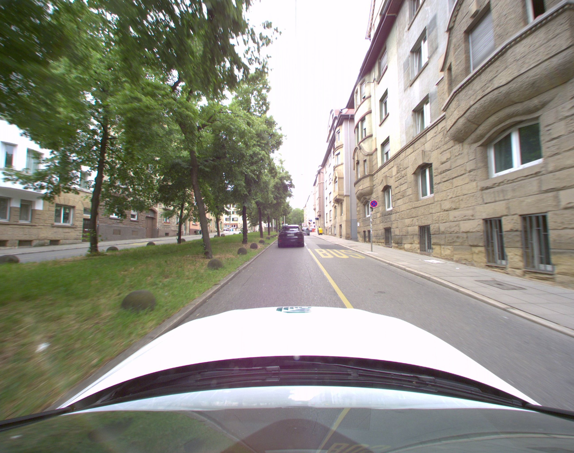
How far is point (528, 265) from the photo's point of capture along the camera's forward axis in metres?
5.97

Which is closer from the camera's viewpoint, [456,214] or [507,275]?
[507,275]

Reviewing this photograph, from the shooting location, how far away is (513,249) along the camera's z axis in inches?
245

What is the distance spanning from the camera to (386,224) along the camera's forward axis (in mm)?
14620

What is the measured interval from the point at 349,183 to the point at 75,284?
84.6 ft

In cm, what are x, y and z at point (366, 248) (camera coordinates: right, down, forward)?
(497, 150, 1411)

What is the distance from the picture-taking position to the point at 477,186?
740 cm

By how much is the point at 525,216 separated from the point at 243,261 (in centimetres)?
921

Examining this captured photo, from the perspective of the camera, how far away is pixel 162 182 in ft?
35.6

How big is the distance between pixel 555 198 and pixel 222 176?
1294cm

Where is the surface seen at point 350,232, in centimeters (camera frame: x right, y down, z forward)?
(725, 84, 2612)

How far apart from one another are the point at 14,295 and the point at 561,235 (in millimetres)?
11291

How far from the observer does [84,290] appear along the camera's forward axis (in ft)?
13.8

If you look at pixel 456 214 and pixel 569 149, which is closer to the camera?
pixel 569 149

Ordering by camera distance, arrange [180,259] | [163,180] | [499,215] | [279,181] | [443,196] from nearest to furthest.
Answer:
1. [499,215]
2. [180,259]
3. [443,196]
4. [163,180]
5. [279,181]

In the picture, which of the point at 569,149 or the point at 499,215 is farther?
the point at 499,215

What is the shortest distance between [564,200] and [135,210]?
572 inches

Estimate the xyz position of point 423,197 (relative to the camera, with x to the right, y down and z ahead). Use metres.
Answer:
(6.78, -1.42, 10.99)

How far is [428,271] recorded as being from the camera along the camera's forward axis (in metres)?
6.78

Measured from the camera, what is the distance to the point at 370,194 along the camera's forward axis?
17.5 metres

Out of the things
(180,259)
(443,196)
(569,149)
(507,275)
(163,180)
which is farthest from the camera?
(163,180)

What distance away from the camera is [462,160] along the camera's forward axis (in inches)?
315

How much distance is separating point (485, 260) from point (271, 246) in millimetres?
12503
